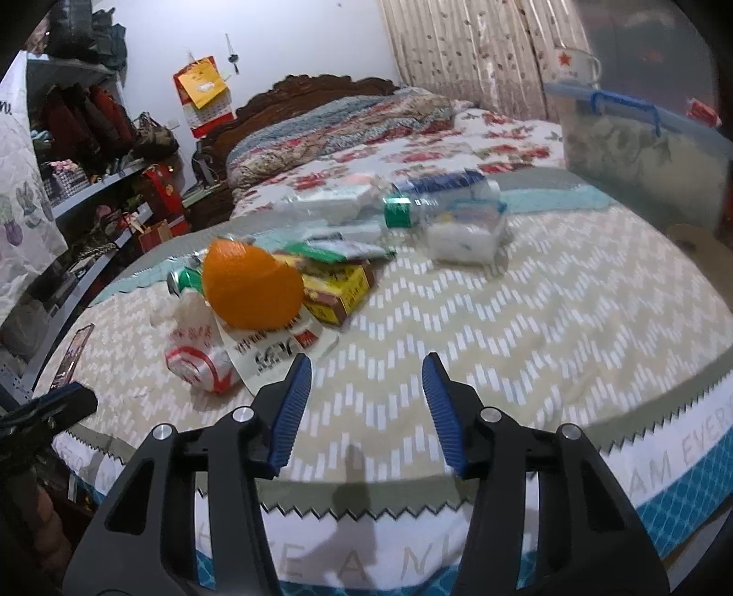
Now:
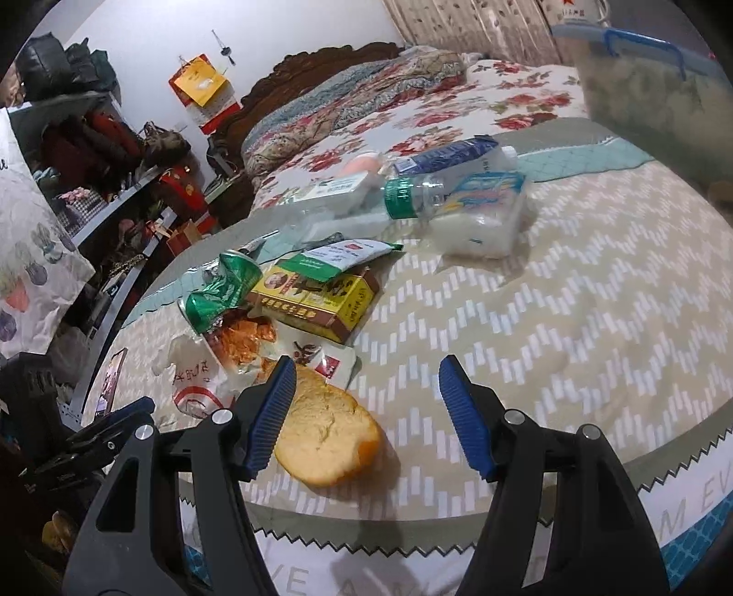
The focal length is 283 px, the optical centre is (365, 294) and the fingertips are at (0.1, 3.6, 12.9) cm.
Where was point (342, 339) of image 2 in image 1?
[340, 320]
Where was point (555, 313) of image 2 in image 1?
[531, 307]
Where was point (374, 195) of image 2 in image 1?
[368, 211]
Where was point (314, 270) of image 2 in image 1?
[320, 255]
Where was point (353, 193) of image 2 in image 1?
[355, 201]
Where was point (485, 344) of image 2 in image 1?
[473, 327]
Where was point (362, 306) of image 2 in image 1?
[360, 294]
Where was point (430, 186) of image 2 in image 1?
[426, 203]
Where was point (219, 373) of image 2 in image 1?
[220, 343]
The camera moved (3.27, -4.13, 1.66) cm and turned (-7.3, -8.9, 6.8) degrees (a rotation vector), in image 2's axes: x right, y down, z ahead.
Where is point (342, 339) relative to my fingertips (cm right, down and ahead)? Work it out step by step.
Same point in image 1: (340, 320)
Lens distortion: small
Without the rotation = (340, 320) rotated by (7.3, 8.9, -6.8) degrees = (385, 284)
Parallax in y = 284 − 339 = -55 px
Pixels from centre = 284 − 294 = -10 px
Depth = (focal length × move down − pixels from centre × move ahead) / parallax = (283 × (-4.13) − (-10) × 1.66) / (-55) = (-1168.79 − (-16.6)) / (-55) = -1152.19 / (-55) = 20.9 cm
Right of the camera = (x − centre x) × depth / focal length = (342 − 365) × 20.9 / 283 = -1.7 cm
Down from the camera = (y − centre y) × depth / focal length = (339 − 294) × 20.9 / 283 = 3.3 cm
From the fingertips = (right, down, depth) − fingertips = (-1.7, 3.3, 20.9) − (0.1, 3.6, 12.9) = (-1.8, -0.3, 8.0) cm
Between the fingers? no
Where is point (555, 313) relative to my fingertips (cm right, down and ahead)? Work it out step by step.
Same point in image 1: (531, 307)
Lens distortion: too large to triangulate
Depth by eye ≈ 14.8 cm
Right of the camera ≈ 11.9 cm
Down from the camera ≈ 1.2 cm
From the fingertips = (right, down, depth) − fingertips = (11.9, 1.2, 14.8) − (0.1, 3.6, 12.9) = (11.8, -2.4, 1.9) cm
Between the fingers? no
